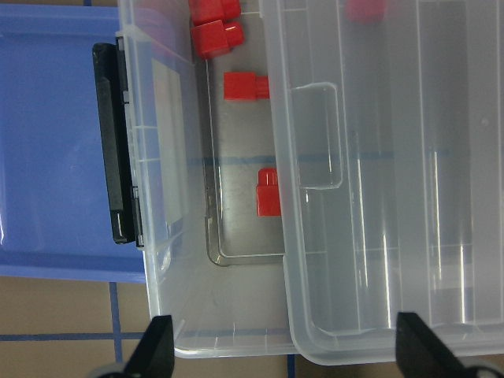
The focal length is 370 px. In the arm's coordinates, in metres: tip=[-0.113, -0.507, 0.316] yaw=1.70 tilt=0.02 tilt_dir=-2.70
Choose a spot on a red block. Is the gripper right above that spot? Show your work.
Red block: at (265, 191)
Spot straight below the gripper: (268, 217)
Error right in the picture ≈ -0.003 m
Error up in the picture ≈ 0.032 m
Picture right, in the arm's axes = (cos(yaw), sin(yaw)) = (cos(1.70), sin(1.70)) = (-0.129, 0.992)
Picture up, in the arm's axes = (-sin(yaw), cos(yaw)) = (-0.992, -0.129)
Move = error right × picture right + error up × picture up = -0.003 × (-0.129, 0.992) + 0.032 × (-0.992, -0.129) = (-0.031, -0.007) m
Target = tip + move = (-0.113, -0.507) + (-0.031, -0.007) = (-0.144, -0.514) m
Length of the move = √((-0.031)² + (-0.007)²) = 0.032 m
Lined up (within 0.02 m)? 0.032 ≥ 0.02, so no
